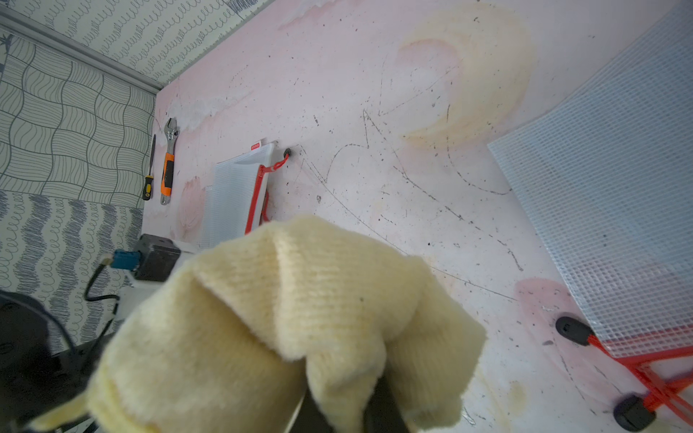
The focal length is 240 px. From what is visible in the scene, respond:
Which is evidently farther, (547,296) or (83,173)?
(83,173)

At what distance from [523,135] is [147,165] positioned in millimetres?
873

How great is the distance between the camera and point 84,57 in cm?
58.1

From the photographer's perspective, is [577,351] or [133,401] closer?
[133,401]

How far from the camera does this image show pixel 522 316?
0.204 metres

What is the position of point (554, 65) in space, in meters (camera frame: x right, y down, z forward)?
(0.185, -0.121, 0.212)

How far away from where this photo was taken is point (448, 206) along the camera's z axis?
24.4 centimetres

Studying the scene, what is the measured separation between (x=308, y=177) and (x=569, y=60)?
0.957 ft

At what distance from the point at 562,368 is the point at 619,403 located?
3.2 cm

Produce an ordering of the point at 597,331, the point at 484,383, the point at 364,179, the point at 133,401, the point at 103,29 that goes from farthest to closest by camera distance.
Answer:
the point at 103,29
the point at 364,179
the point at 484,383
the point at 597,331
the point at 133,401

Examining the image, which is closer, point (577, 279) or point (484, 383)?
point (577, 279)

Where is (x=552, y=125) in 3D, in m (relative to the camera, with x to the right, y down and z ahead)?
(0.179, -0.070, 0.208)

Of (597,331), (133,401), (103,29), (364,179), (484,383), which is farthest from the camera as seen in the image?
(103,29)

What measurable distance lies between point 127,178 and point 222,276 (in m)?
0.802

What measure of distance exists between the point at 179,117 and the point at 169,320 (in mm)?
690

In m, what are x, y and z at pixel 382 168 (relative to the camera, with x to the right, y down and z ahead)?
(0.046, -0.049, 0.289)

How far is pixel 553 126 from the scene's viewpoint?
20.7cm

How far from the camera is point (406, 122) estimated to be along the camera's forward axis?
279 mm

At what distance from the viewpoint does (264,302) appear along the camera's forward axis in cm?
6.6

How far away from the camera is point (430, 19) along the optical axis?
0.280m

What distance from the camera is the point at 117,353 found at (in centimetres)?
6.2

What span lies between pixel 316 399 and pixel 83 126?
845 millimetres

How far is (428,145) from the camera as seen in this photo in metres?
0.263
